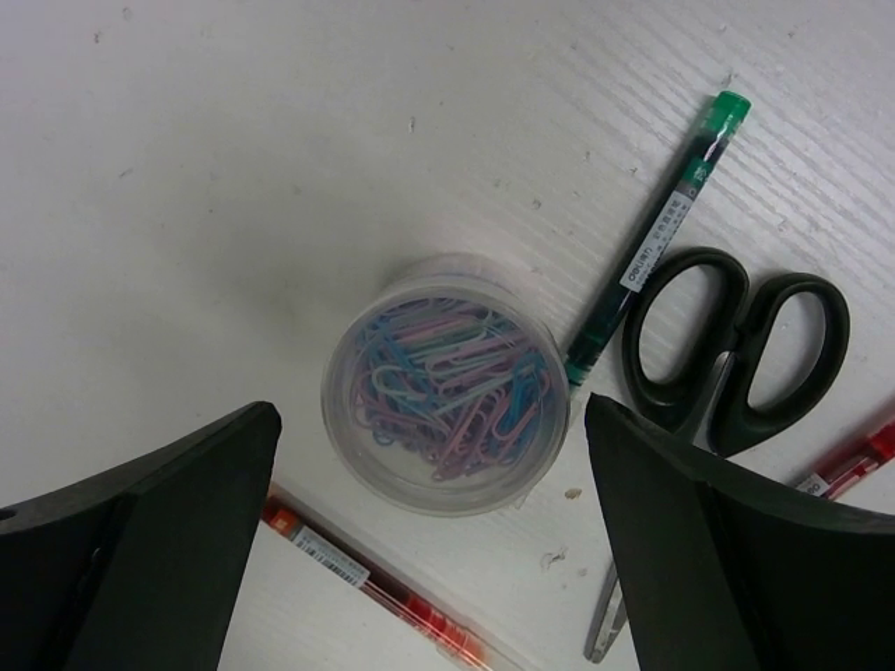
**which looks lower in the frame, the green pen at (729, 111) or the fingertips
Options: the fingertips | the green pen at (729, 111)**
the fingertips

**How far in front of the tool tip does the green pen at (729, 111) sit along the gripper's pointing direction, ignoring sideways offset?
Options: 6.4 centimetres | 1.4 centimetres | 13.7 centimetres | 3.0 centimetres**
6.4 centimetres

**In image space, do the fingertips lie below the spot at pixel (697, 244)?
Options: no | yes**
yes

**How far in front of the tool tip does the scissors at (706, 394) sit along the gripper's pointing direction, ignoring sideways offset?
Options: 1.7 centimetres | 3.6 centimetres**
1.7 centimetres

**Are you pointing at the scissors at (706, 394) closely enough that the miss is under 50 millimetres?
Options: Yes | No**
No

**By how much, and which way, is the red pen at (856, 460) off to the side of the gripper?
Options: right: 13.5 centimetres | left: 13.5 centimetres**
right: 13.5 centimetres

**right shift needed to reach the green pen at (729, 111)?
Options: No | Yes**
Yes

